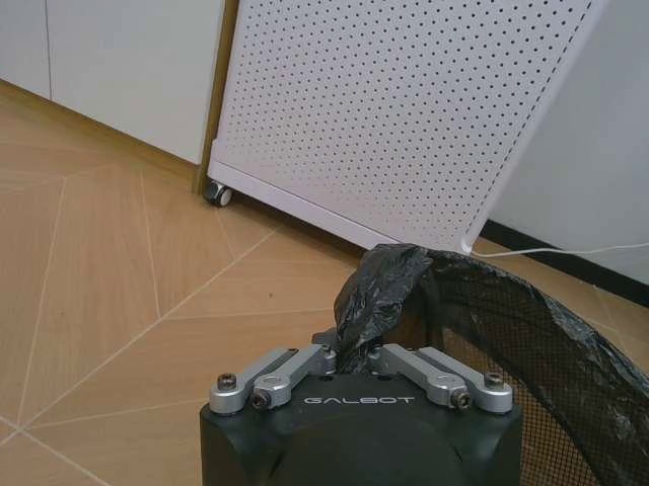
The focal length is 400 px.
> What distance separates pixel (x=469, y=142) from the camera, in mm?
650 mm.
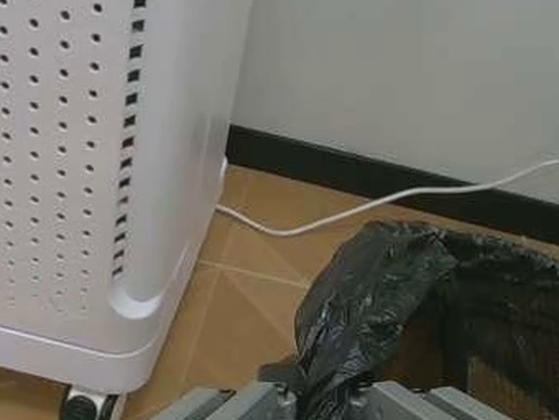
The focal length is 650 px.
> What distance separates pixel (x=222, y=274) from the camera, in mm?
728 mm.
